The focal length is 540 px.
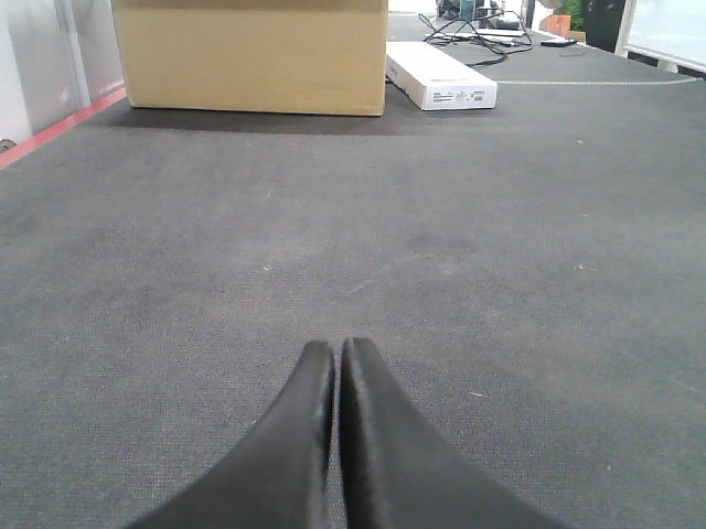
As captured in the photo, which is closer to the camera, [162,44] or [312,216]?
[312,216]

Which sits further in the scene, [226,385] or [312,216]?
[312,216]

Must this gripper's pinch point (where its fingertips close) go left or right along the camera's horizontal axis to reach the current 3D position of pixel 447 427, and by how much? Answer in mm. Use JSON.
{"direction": "right", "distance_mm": 61}

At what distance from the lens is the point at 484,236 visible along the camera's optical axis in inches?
21.42

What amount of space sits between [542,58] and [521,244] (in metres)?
1.28

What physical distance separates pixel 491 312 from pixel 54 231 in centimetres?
41.8

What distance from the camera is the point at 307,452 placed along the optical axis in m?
0.07

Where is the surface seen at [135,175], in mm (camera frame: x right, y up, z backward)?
(-259, 81, -691)

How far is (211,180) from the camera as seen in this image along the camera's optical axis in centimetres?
67.9

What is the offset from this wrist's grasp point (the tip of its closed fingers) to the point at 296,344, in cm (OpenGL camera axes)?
(-3.2, -4.4, -26.5)

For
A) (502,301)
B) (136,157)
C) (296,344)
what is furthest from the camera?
(136,157)

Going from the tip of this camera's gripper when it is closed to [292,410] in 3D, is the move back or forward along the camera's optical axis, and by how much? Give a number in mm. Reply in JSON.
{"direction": "back", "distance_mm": 34}

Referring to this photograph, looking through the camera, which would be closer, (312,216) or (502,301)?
(502,301)

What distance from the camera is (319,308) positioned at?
42.7 cm

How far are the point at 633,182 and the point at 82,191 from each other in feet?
2.19

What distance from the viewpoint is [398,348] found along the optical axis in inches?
15.03

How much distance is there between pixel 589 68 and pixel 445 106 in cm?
67.3

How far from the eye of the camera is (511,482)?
0.939 feet

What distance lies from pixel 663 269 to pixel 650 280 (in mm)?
30

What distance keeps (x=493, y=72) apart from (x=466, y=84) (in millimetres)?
443

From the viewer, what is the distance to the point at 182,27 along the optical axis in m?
0.92

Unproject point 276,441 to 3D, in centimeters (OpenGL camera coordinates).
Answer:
(-0.9, -2.9, -7.8)

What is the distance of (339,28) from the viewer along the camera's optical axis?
0.91 m

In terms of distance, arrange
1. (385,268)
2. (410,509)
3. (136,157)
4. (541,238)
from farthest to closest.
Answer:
1. (136,157)
2. (541,238)
3. (385,268)
4. (410,509)

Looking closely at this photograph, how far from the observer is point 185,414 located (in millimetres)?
324

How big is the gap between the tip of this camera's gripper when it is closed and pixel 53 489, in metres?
0.23

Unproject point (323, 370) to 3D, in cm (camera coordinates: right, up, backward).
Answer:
(-0.3, -2.4, -10.1)
